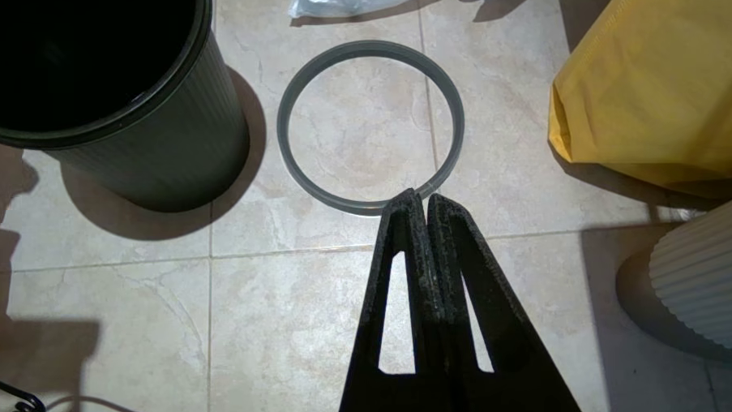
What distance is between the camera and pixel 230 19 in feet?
2.603

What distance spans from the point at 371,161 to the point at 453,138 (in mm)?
118

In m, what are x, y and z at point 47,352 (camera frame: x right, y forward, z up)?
(-0.393, 0.649, -0.181)

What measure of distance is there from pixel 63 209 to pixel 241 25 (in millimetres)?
358

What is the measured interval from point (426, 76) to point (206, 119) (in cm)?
33.2

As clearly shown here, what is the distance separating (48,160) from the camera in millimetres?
732

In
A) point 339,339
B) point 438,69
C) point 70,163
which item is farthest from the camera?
point 438,69

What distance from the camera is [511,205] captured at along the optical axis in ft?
2.264

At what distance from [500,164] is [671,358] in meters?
0.327

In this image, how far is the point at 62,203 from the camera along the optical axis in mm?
712

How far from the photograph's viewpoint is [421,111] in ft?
2.415

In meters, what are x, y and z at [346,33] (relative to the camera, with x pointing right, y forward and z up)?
(-0.028, 0.777, 0.251)

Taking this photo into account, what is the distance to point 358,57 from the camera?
76.4 centimetres

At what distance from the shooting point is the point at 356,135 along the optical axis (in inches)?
28.71

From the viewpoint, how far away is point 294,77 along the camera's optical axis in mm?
758

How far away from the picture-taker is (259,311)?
658mm

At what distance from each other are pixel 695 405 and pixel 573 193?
301mm

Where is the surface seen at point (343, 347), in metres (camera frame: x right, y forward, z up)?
(-0.028, 0.641, -0.175)

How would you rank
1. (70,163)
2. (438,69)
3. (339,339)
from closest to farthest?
(70,163)
(339,339)
(438,69)

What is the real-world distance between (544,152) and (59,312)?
2.187 ft

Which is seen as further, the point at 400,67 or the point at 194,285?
the point at 400,67

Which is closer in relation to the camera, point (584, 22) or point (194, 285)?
point (194, 285)

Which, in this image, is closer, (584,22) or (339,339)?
(339,339)
